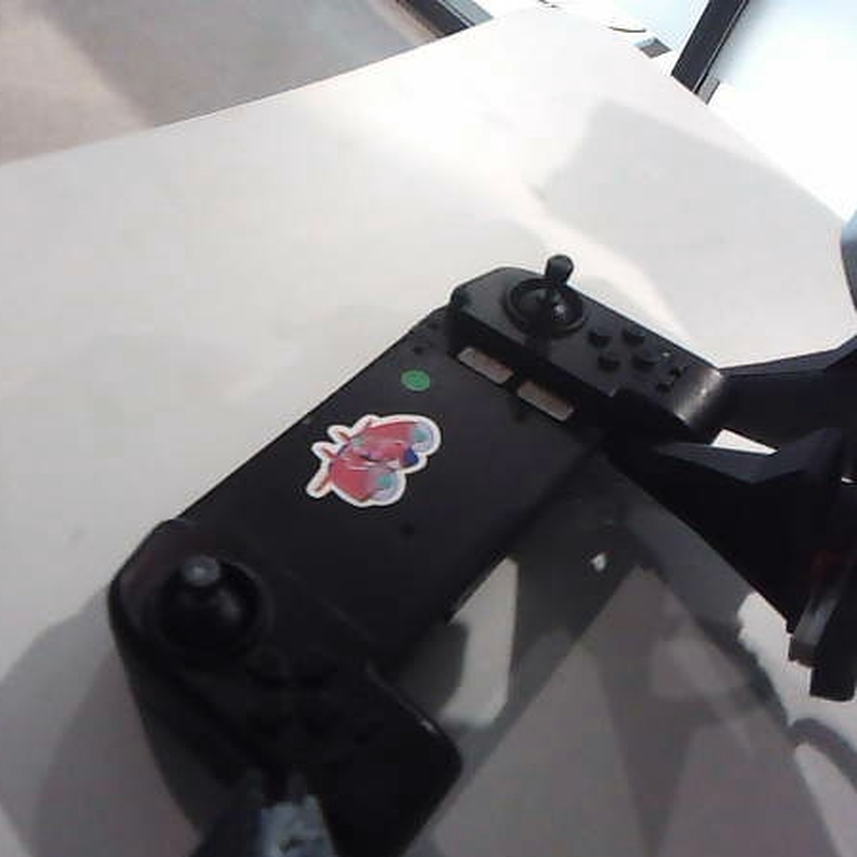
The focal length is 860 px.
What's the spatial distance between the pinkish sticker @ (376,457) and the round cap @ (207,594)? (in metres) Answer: 0.082 m
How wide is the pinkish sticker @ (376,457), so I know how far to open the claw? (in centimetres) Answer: 3.7 cm
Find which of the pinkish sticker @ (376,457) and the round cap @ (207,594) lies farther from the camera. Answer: the pinkish sticker
